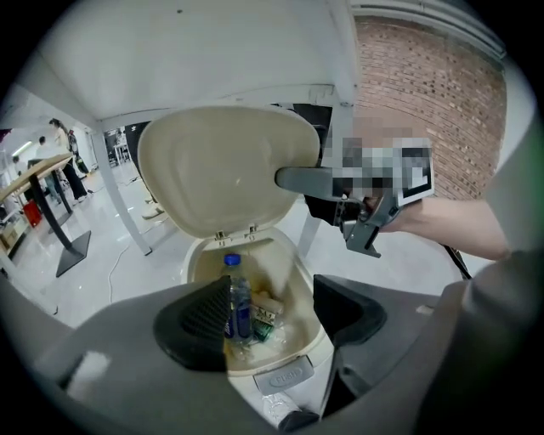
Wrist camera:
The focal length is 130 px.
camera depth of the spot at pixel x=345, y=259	72.0 cm
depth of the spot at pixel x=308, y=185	13.1 cm
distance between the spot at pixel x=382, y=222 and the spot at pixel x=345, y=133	25.3 cm
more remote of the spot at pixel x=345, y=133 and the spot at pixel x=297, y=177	the spot at pixel x=345, y=133
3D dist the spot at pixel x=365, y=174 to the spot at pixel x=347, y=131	22.7 cm
